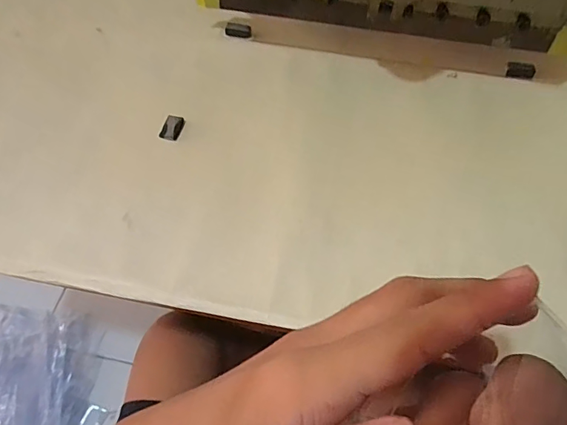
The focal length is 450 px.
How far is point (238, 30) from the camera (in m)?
0.434
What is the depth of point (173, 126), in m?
0.363
